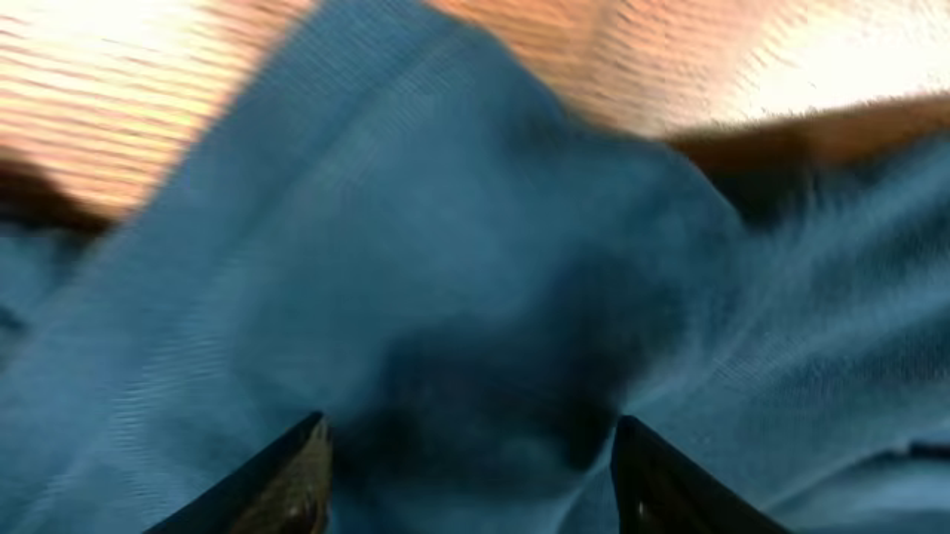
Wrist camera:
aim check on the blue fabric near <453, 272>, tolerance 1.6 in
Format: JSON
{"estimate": true}

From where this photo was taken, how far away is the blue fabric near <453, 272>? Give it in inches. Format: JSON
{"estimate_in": 4.4}

